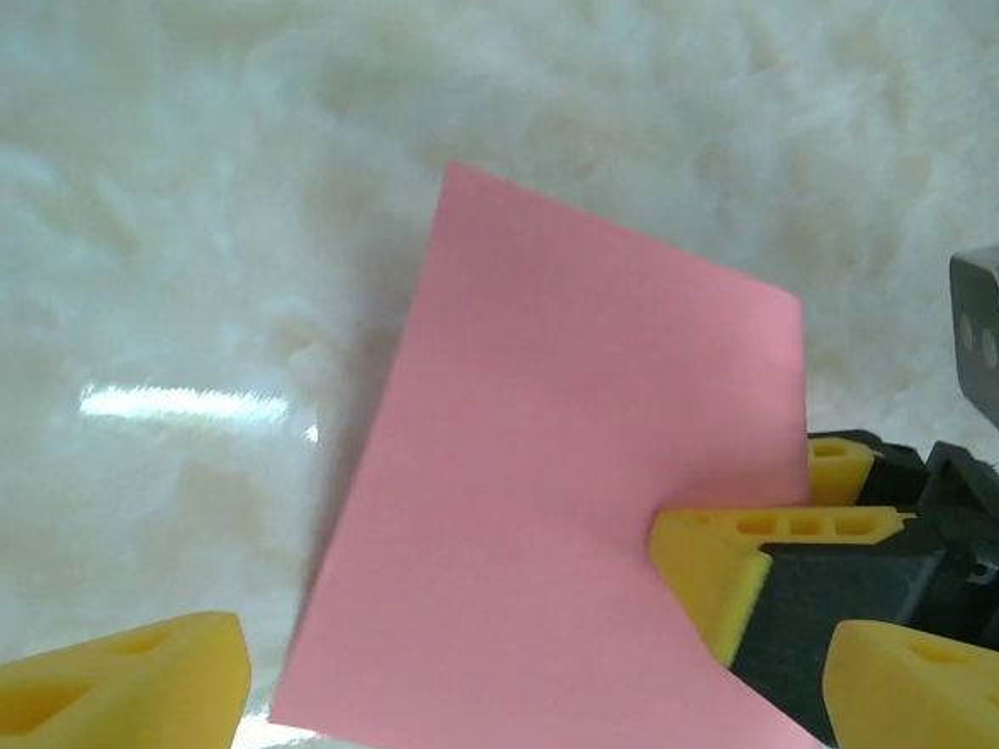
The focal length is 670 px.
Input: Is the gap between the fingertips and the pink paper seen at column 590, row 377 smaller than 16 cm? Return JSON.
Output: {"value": true}
